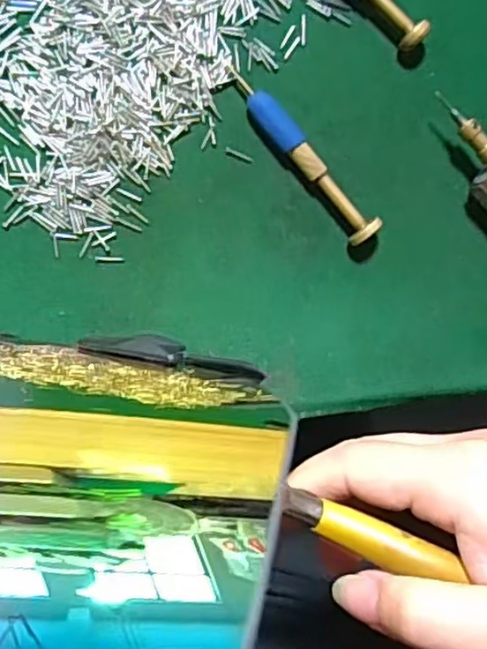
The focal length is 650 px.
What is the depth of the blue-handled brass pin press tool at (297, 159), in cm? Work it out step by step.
Edges: (232, 72), (376, 238)
Physical size across the line of sight: about 9.5 cm
Size in pixels = sqrt((376 - 232)^2 + (238 - 72)^2) = 220 px
Distance from the camera = focal length * physical size / size in pixels = 650 * 9.5 / 220 = 28.1 cm
